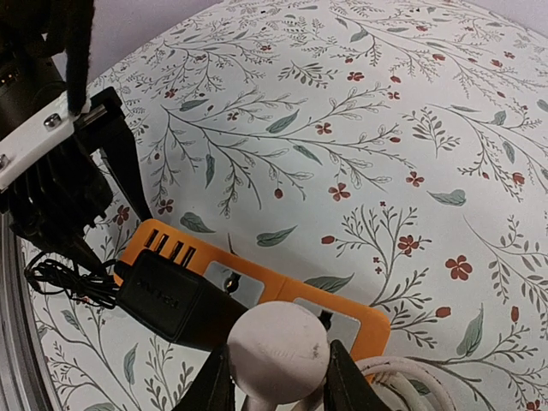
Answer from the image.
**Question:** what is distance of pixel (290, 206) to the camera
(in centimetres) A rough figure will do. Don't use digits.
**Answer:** Twenty centimetres

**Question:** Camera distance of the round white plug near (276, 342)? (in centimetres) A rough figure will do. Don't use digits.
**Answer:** Nine centimetres

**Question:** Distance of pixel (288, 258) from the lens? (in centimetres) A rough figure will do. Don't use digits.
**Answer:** Eighteen centimetres

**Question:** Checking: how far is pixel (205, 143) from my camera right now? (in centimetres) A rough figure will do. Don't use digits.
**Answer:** Twenty-five centimetres

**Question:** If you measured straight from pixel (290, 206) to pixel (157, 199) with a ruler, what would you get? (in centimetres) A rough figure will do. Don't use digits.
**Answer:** Eleven centimetres

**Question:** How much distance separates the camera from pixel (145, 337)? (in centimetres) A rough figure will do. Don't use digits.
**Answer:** Seventeen centimetres

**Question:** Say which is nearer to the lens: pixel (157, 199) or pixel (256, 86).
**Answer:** Pixel (157, 199)

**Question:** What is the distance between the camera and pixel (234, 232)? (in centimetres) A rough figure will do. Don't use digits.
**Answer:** Nineteen centimetres

